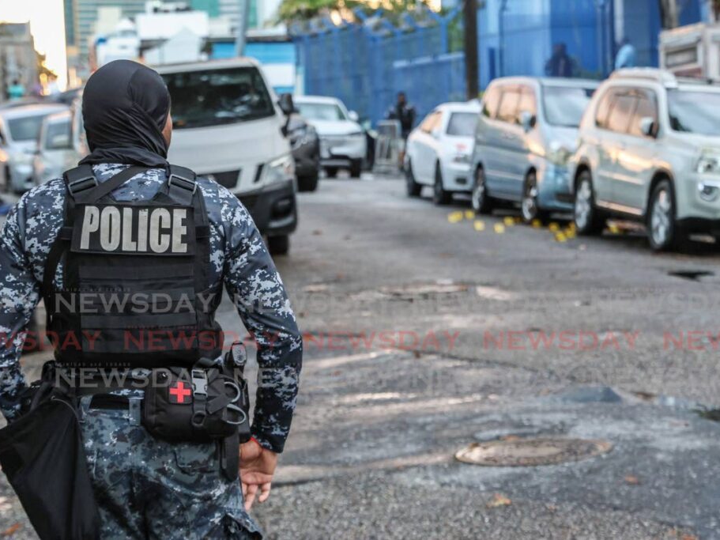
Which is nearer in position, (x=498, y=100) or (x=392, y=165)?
(x=498, y=100)

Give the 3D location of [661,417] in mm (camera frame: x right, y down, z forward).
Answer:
(1459, 711, 7204)

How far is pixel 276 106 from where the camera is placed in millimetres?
14735

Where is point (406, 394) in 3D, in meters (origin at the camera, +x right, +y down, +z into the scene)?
(0.25, 0.66, 7.92)

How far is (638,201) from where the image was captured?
15651mm

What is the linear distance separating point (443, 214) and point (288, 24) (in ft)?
135

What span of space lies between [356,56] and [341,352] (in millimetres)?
40006

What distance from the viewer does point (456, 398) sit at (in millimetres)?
7802

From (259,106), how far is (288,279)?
2.22m

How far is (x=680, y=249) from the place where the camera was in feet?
49.4

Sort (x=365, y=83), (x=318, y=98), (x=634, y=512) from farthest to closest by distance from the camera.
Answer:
1. (x=365, y=83)
2. (x=318, y=98)
3. (x=634, y=512)

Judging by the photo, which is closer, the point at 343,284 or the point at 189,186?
the point at 189,186

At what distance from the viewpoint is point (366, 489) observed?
5989mm

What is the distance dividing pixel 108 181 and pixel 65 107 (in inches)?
1103

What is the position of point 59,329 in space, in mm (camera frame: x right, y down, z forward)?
(-673, 133, 3328)

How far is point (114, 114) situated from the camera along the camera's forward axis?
3.29 metres

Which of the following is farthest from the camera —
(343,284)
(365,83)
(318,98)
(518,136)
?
(365,83)

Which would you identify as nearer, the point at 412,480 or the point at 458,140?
the point at 412,480

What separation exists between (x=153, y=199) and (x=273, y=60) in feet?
205

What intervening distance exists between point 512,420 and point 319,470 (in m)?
1.30

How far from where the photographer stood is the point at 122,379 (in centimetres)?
326

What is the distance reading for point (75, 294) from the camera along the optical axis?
10.7 feet

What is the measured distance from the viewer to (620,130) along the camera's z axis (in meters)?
16.5
